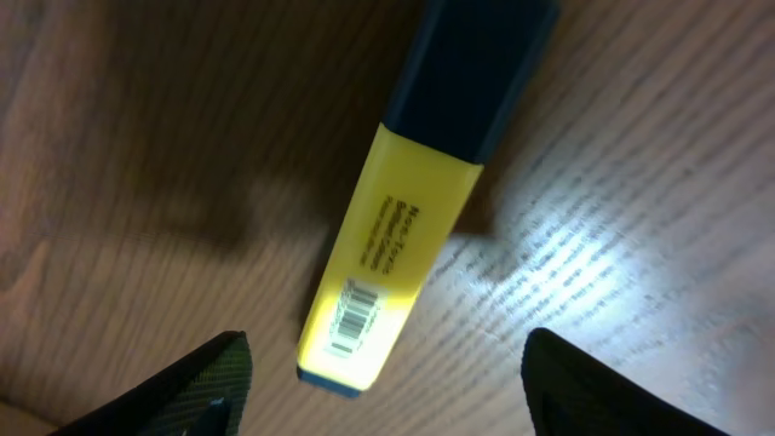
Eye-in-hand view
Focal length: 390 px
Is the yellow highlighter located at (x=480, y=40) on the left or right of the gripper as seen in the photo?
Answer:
Looks like right.
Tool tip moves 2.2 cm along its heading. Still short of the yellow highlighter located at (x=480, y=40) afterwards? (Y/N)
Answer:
N
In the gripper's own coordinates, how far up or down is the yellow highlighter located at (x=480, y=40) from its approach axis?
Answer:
Shift 7.1 cm up to line up.
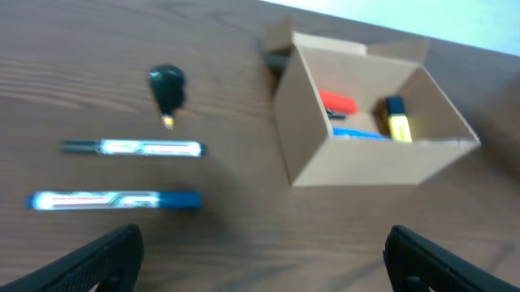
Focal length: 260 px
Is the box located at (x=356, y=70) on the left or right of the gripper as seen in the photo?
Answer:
Looks like right.
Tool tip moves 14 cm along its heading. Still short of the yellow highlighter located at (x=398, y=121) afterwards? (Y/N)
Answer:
Y
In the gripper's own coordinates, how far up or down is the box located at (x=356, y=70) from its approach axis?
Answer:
Shift 1.0 cm up to line up.
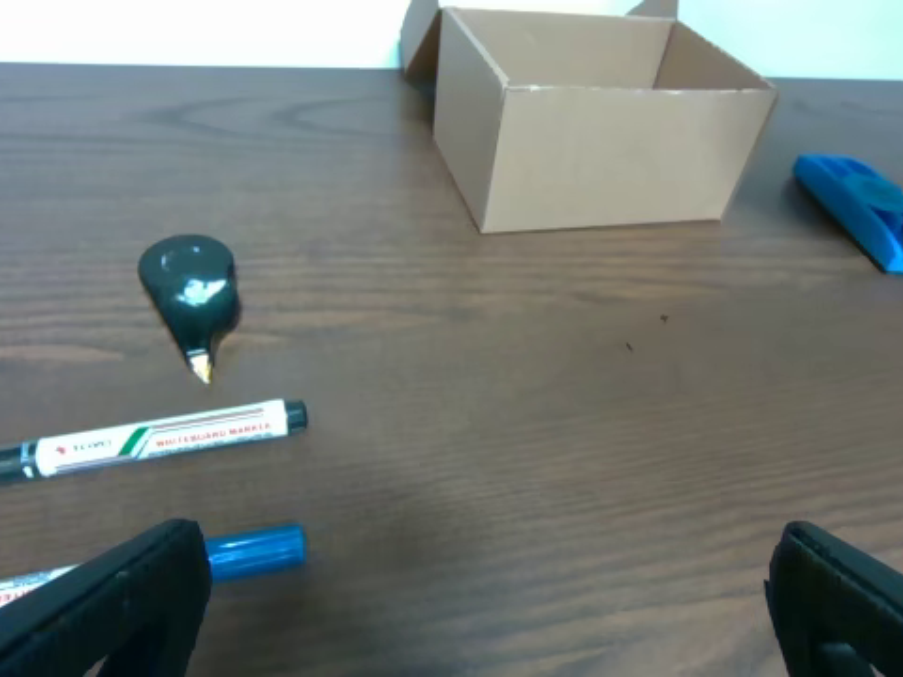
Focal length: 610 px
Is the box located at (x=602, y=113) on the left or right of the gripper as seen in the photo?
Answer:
Looks like right.
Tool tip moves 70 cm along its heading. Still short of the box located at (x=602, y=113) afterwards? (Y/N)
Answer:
N
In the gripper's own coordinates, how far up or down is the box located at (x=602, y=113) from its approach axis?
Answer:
Shift 3.4 cm up to line up.
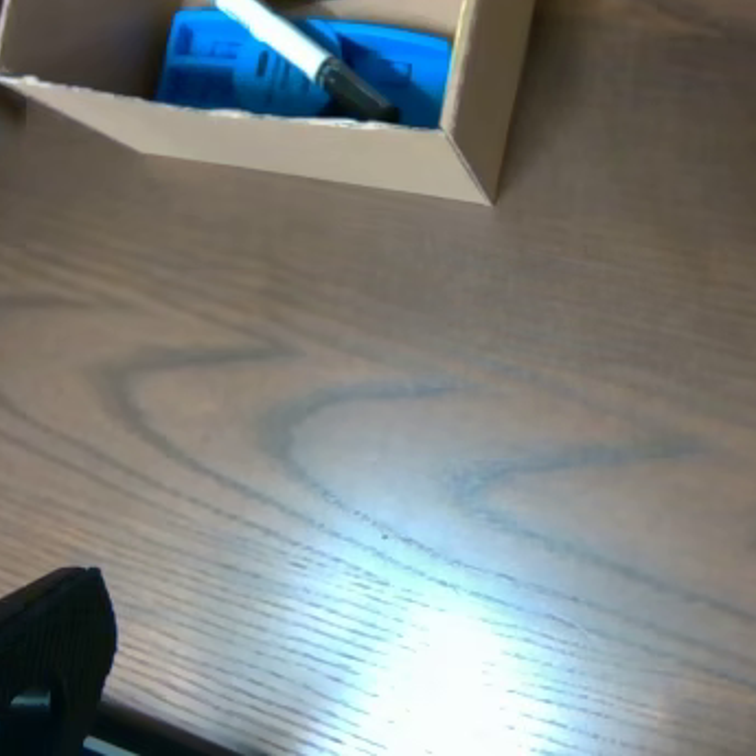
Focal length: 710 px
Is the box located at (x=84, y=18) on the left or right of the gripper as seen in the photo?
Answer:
Looks like left.
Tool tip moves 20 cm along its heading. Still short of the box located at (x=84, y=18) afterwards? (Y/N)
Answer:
Y
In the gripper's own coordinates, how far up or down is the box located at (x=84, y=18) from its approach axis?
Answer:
Shift 7.9 cm up to line up.
